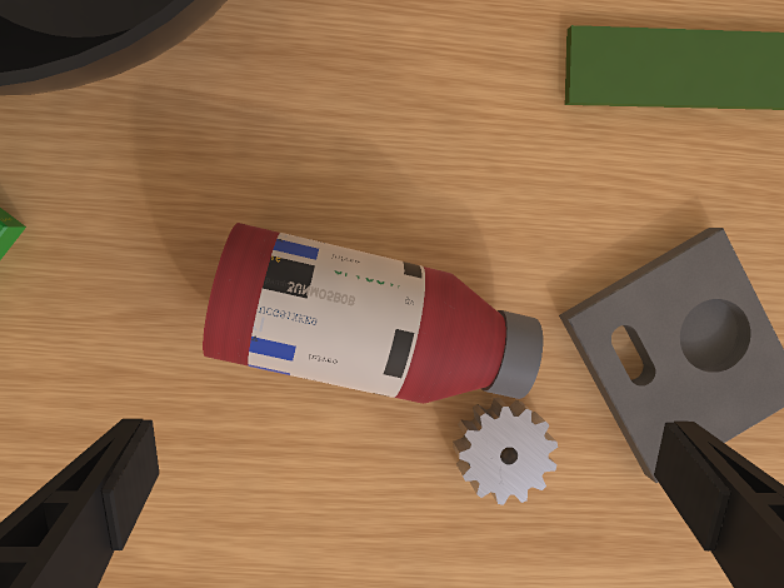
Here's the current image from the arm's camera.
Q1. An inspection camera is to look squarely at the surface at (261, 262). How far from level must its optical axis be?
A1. 54°.

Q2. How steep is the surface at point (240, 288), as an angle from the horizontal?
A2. 11°.

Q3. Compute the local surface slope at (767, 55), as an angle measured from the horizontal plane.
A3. 0°.

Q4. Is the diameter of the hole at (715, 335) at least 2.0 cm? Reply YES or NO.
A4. YES.

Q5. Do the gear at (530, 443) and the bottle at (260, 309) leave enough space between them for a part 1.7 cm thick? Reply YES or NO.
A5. NO.

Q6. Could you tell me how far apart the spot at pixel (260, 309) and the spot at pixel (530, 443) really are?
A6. 12.0 cm.

